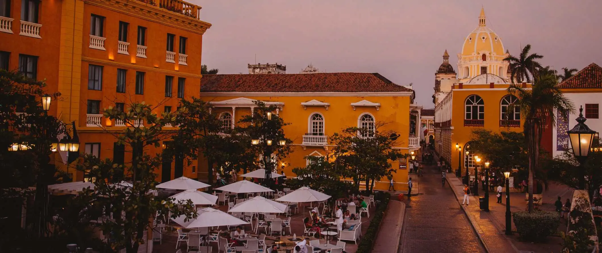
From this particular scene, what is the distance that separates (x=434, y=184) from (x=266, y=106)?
14989 mm

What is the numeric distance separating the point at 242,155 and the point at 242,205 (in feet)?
31.1

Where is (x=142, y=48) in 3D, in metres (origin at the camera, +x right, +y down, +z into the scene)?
(-9.55, -4.70, 30.78)

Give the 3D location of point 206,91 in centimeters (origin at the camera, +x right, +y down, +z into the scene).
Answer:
(-751, -281, 4075)

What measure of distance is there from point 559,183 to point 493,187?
7.76m

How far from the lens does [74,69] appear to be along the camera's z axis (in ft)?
86.9

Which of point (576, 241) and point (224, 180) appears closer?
point (576, 241)

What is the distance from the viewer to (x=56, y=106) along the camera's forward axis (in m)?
26.1

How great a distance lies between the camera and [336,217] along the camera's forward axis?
68.2 feet

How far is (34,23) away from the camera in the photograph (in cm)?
2503

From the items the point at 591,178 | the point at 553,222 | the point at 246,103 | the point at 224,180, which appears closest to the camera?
the point at 553,222

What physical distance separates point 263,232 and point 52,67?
46.5 ft

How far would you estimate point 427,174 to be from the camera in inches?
1908

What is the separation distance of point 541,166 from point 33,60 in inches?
1097

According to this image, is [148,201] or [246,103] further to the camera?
[246,103]

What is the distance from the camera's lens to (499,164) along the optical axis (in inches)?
1356

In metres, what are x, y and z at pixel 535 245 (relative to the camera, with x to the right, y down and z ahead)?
(9.05, 4.57, 19.73)

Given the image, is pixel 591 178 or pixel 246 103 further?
pixel 246 103

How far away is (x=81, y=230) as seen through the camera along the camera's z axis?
1398 cm

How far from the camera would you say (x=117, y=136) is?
1096 cm

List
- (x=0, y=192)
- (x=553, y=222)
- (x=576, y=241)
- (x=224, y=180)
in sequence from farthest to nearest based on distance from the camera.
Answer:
(x=224, y=180) > (x=553, y=222) > (x=0, y=192) > (x=576, y=241)

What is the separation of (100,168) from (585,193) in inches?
434

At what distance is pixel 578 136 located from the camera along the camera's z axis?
10.1m
